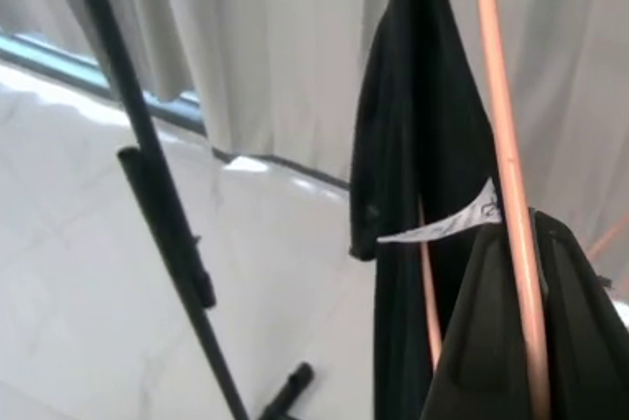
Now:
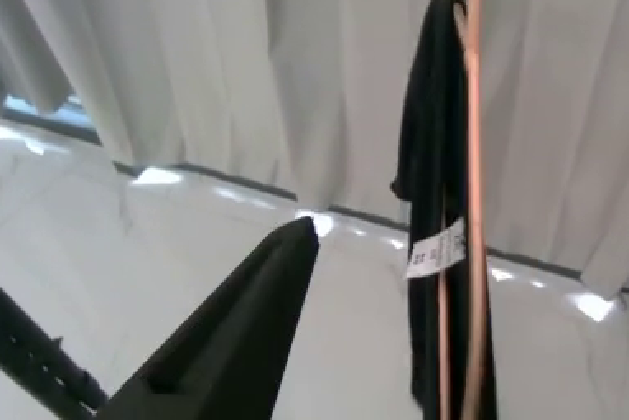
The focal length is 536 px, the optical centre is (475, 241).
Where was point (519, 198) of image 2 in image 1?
[560, 208]
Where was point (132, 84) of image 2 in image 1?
[240, 83]
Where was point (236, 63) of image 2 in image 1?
[330, 70]
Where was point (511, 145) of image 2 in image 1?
[557, 158]
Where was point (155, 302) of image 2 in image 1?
[235, 266]
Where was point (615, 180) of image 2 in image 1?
out of view
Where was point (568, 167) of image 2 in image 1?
[607, 181]
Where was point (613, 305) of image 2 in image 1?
out of view
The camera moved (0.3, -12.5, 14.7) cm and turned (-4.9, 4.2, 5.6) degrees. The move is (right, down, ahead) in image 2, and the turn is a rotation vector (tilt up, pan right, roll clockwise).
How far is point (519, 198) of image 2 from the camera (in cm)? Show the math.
In image 1: (560, 208)
Lens distortion: small
With the camera's turn undone = (560, 208) rotated by (4.9, -4.2, -5.6) degrees = (515, 156)
Parallax in y = 156 - 198 = -42 px
Pixels from centre = 156 - 241 = -85 px
Depth = (focal length * move down - pixels from centre * move ahead) / parallax = (536 * (-12.5) - (-85) * 14.7) / (-42) = (-6700 - (-1249.5)) / (-42) = -5450.5 / (-42) = 129.8 cm
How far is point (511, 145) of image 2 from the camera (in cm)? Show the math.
In image 1: (557, 158)
Lens distortion: small
With the camera's turn undone = (557, 158) rotated by (4.9, -4.2, -5.6) degrees = (507, 105)
Parallax in y = 105 - 145 = -40 px
Pixels from centre = 105 - 241 = -136 px
Depth = (focal length * move down - pixels from centre * move ahead) / parallax = (536 * (-12.5) - (-136) * 14.7) / (-40) = (-6700 - (-1999.2)) / (-40) = -4700.8 / (-40) = 117.5 cm
